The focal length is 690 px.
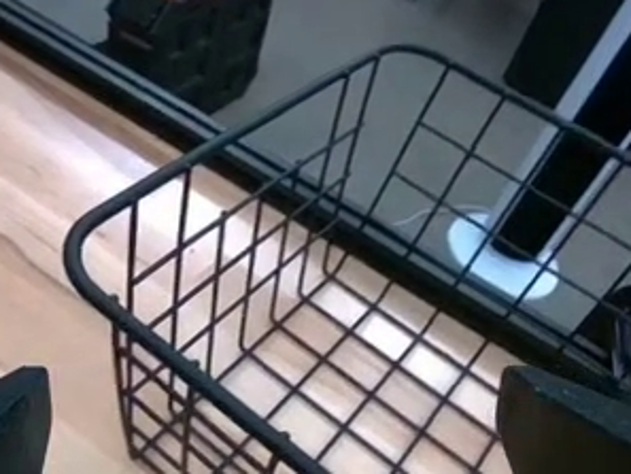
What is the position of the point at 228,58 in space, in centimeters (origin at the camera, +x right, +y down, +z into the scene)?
(-23.6, -46.9, 184.2)

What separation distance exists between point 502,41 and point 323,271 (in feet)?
8.903

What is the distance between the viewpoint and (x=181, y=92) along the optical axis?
5.622 feet

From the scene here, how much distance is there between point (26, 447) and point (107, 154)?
33.5 cm

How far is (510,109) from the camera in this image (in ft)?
8.176

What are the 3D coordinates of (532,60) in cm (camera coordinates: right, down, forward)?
(71.7, -58.9, 248.2)

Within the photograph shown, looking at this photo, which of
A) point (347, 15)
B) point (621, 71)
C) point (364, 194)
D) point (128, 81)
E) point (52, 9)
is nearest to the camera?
point (128, 81)

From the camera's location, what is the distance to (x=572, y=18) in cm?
232.0

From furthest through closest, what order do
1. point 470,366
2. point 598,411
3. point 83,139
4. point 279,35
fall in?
point 279,35
point 83,139
point 470,366
point 598,411

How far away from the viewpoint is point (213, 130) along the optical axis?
427 mm

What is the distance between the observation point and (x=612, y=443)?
0.084m

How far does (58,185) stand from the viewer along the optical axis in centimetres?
37.2

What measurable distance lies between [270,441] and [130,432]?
126 millimetres

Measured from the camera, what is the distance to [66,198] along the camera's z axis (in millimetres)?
367

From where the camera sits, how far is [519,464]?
0.103 meters

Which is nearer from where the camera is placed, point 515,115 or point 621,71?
point 621,71

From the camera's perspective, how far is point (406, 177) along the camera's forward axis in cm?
199.1

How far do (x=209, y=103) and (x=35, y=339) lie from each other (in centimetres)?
164.3

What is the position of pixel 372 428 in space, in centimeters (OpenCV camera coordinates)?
(2.5, 8.8, 31.6)

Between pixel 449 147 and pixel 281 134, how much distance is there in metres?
0.545

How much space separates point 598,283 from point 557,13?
0.935 m

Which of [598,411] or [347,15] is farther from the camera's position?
[347,15]

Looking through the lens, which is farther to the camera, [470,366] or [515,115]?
[515,115]
